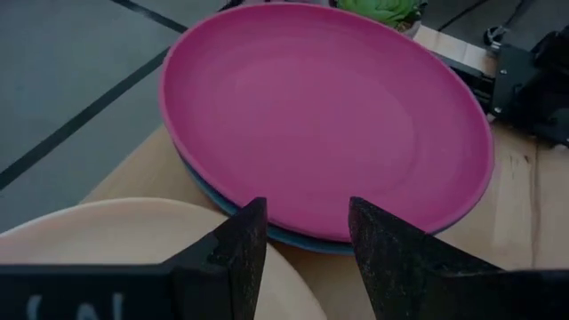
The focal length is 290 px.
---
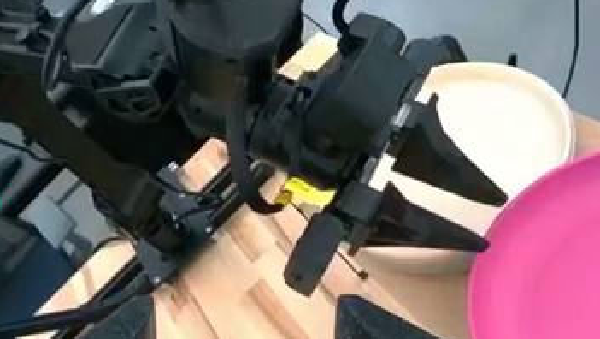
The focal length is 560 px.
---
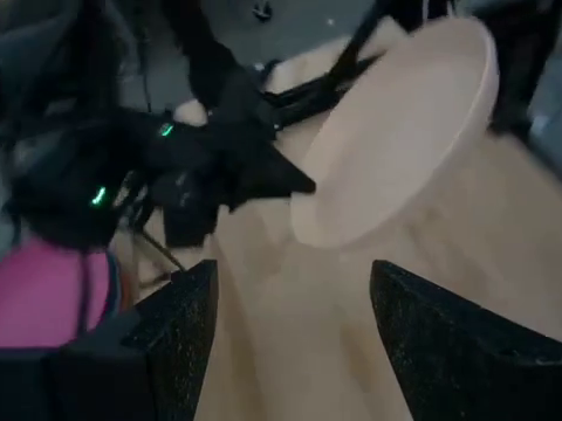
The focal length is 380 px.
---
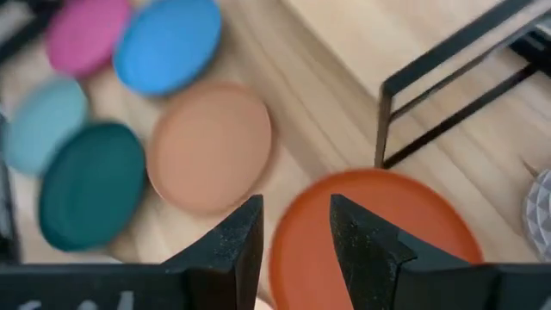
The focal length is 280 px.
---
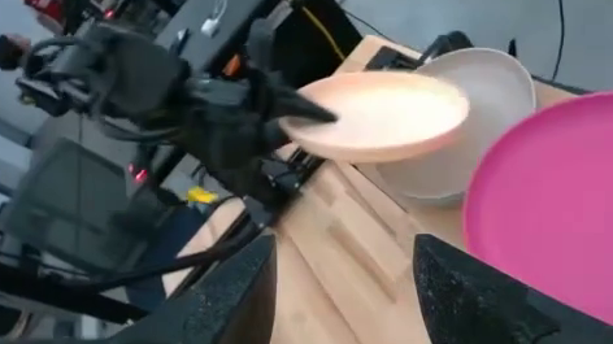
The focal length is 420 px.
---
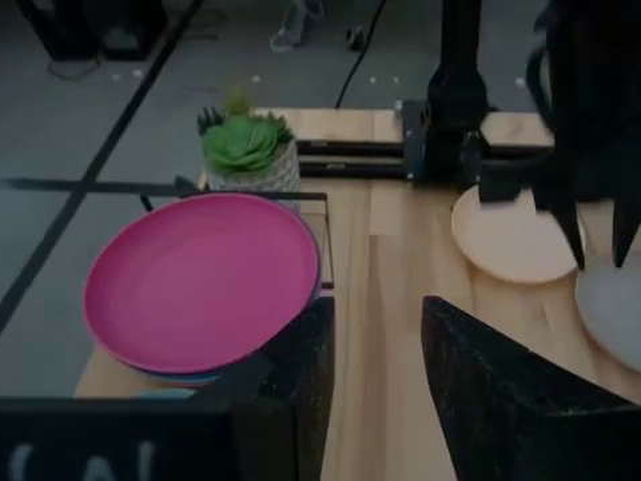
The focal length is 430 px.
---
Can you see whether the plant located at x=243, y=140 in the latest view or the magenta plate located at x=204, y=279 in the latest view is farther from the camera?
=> The plant.
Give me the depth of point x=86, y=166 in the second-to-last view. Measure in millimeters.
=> 1729 mm.
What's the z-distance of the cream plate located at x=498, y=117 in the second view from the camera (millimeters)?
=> 501 mm.
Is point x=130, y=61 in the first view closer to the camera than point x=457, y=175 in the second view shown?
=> Nope.
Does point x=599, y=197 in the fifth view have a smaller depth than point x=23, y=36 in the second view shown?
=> Yep.
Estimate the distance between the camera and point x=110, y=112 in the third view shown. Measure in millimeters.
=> 272 mm.
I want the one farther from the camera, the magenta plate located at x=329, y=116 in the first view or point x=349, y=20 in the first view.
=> Point x=349, y=20 in the first view.
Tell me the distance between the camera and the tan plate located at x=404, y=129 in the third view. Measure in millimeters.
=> 295 mm.
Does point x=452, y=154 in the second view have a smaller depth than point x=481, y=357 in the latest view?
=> Nope.
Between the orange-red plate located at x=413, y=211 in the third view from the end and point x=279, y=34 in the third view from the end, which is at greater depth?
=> Point x=279, y=34 in the third view from the end.
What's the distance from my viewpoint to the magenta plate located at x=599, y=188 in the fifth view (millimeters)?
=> 333 mm.
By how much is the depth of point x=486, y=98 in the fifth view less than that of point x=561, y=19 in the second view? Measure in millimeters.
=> 1459 mm.
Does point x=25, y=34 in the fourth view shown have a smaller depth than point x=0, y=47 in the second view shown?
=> Nope.
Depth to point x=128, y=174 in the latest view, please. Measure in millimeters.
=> 1950 mm.
